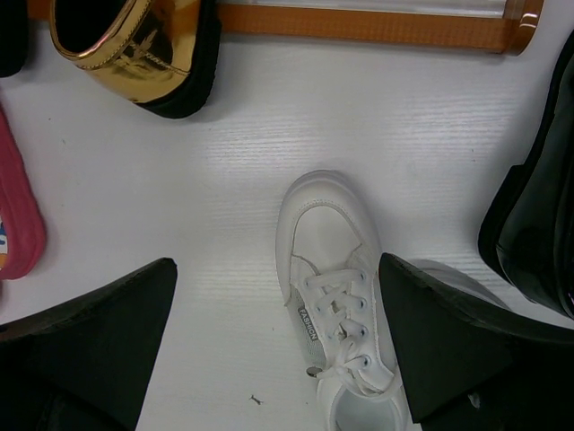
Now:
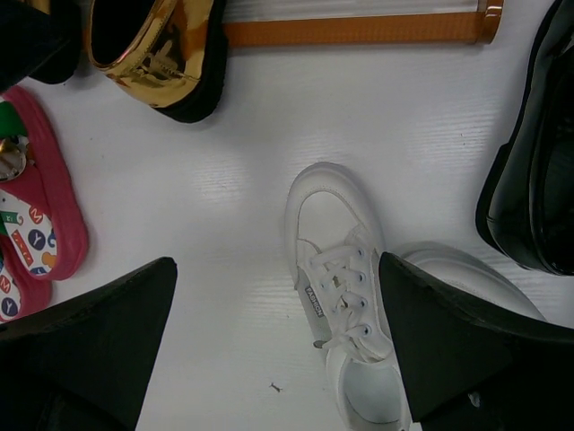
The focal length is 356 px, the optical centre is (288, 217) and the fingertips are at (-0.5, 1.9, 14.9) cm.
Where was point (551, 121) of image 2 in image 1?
out of view
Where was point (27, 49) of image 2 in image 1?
out of view
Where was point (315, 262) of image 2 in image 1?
[311, 283]
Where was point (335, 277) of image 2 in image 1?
[334, 302]
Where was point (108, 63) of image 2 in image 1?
[79, 51]
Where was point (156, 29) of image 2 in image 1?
[141, 10]
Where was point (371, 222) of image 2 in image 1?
[374, 241]
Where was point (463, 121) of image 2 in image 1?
[475, 136]
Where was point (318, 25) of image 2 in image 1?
[328, 17]
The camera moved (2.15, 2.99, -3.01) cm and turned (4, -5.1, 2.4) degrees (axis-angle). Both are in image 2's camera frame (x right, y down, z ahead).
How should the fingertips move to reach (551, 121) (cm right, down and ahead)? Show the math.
Same point in image 1: out of view, so can't triangulate
Estimated depth ≈ 21.8 cm
Right of the camera ≈ 16.3 cm
Down from the camera ≈ -6.0 cm
From the fingertips = (right, down, depth) - fingertips = (16.3, -6.0, 21.8) - (-0.5, 1.9, 14.9) = (16.8, -7.9, 6.9) cm
Between the fingers? no
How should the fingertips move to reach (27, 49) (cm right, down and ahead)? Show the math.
Same point in image 1: out of view, so can't triangulate
Estimated depth ≈ 20.5 cm
Right of the camera ≈ -15.3 cm
Down from the camera ≈ -9.8 cm
From the fingertips = (right, down, depth) - fingertips = (-15.3, -9.8, 20.5) - (-0.5, 1.9, 14.9) = (-14.8, -11.7, 5.6) cm
Between the fingers? no
